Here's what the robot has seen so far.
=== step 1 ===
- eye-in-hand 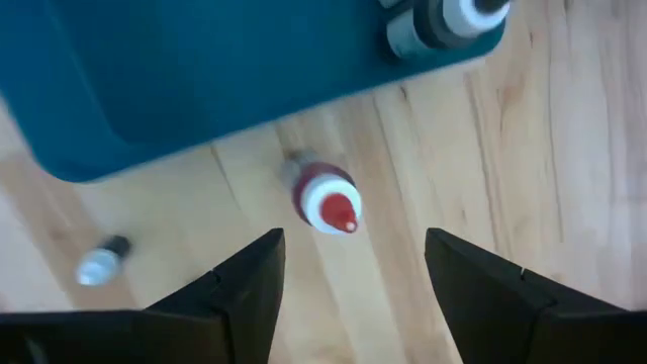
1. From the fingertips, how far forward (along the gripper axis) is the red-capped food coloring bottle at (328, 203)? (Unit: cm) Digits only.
4.4
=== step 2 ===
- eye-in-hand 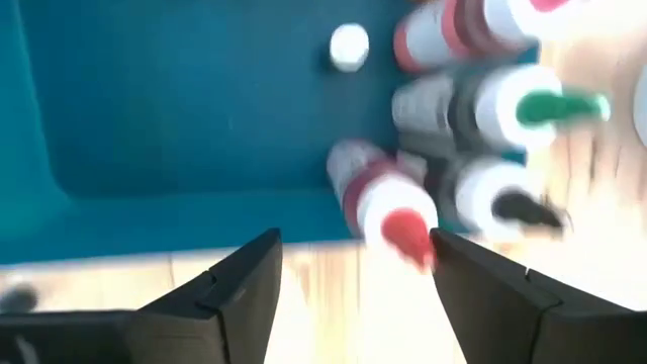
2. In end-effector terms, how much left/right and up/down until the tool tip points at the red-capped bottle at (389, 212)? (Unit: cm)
1.3 right, then 0.4 up
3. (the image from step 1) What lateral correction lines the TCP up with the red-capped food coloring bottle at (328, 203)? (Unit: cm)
0.9 left
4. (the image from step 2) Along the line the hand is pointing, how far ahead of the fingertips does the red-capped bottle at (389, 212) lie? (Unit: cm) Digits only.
1.3
